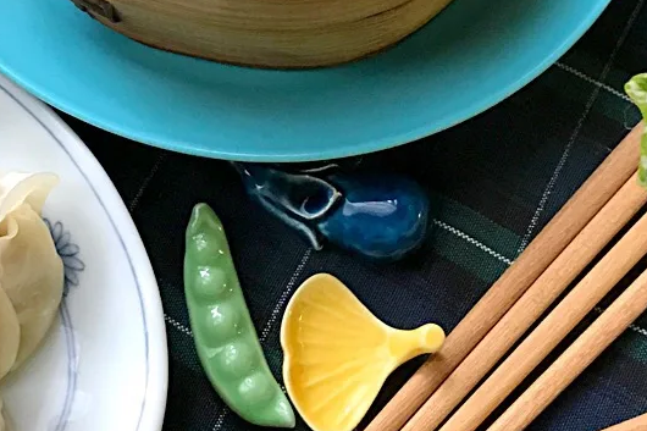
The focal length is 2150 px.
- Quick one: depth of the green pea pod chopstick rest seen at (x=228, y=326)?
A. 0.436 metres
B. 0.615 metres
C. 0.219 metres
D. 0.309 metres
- B
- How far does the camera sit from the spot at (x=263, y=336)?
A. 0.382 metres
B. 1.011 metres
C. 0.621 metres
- C
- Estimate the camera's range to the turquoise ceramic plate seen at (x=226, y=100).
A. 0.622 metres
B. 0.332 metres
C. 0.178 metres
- A
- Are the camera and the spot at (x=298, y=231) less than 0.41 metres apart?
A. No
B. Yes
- A
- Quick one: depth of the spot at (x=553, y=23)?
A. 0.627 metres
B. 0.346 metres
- A
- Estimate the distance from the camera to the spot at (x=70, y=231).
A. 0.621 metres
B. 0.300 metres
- A
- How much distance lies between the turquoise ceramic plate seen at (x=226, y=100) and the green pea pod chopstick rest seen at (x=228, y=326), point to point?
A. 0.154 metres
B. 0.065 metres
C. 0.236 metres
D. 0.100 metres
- B
